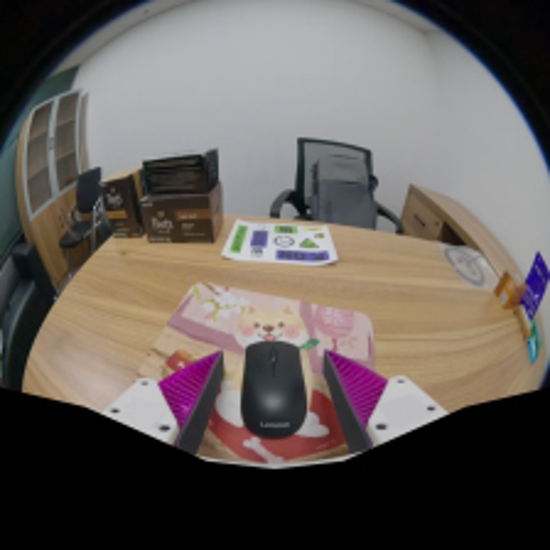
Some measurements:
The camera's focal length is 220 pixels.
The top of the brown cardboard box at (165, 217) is 9.5 cm above the table.
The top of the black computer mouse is 3.5 cm above the table.
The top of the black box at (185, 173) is 16.4 cm above the table.
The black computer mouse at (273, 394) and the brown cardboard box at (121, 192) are 44.4 cm apart.
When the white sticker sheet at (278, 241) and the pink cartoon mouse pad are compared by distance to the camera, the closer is the pink cartoon mouse pad.
